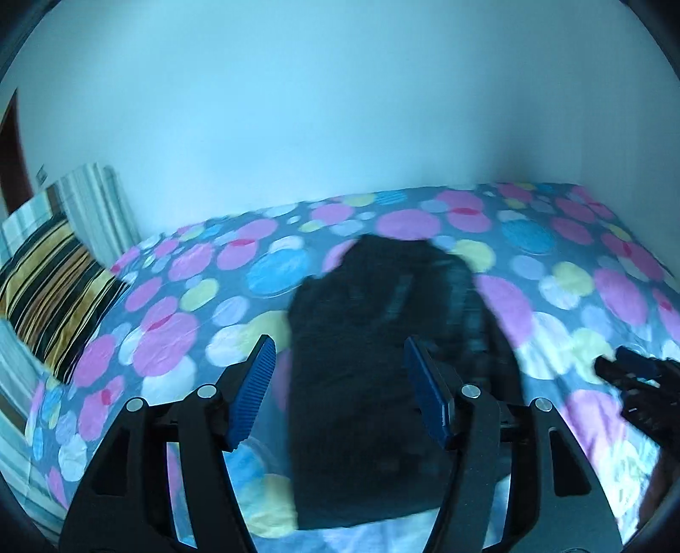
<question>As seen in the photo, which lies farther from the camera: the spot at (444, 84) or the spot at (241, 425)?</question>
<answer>the spot at (444, 84)</answer>
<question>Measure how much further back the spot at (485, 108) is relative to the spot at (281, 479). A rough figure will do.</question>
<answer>about 15 inches</answer>
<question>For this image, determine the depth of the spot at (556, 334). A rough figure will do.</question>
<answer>about 12 inches</answer>
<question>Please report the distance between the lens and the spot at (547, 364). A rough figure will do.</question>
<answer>about 10 inches</answer>
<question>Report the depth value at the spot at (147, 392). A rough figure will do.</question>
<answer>about 13 inches</answer>
